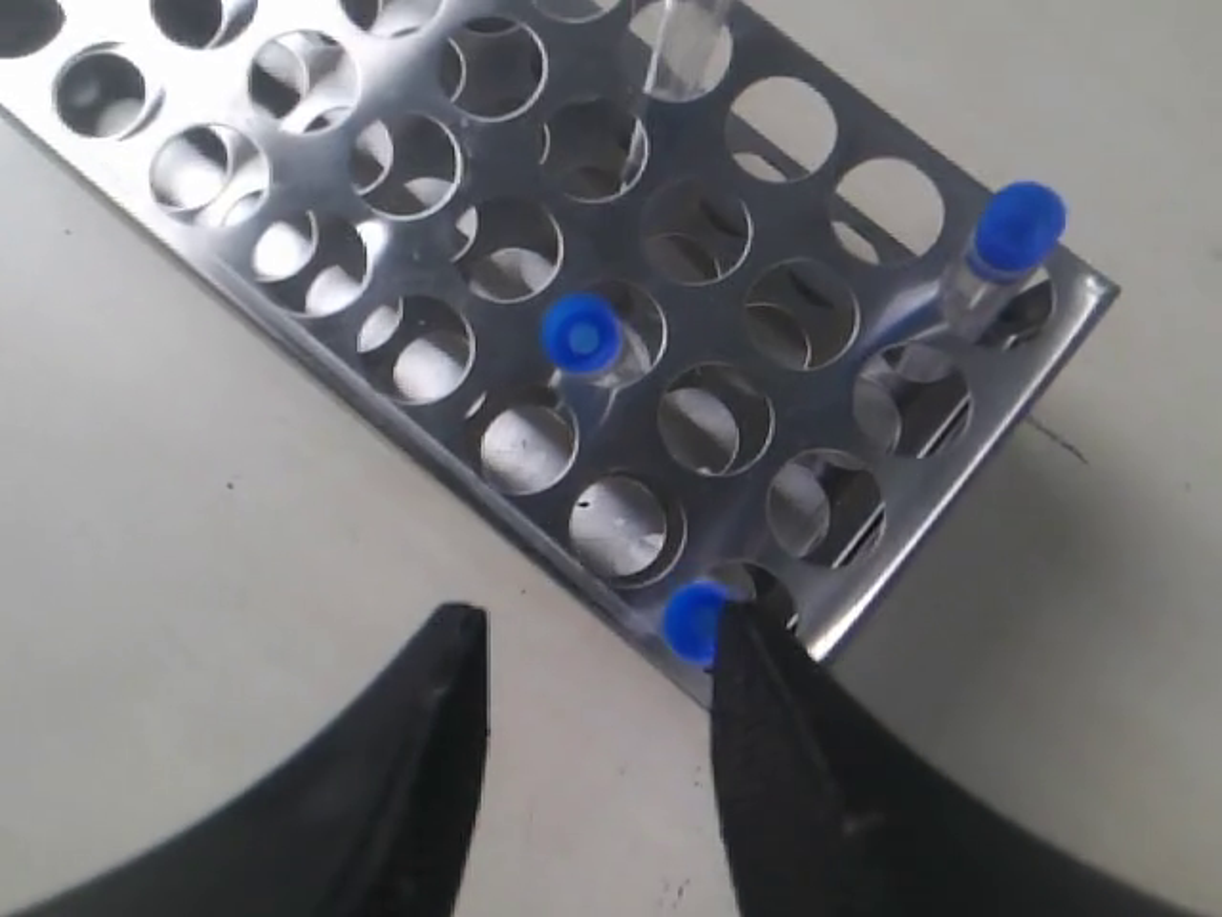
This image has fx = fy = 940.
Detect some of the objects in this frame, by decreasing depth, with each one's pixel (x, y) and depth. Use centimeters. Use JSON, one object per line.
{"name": "metal test tube rack", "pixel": [661, 346], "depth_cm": 17.8}
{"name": "blue-capped tube", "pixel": [1024, 222], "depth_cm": 15.0}
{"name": "blue-capped tube", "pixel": [585, 337], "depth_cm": 14.6}

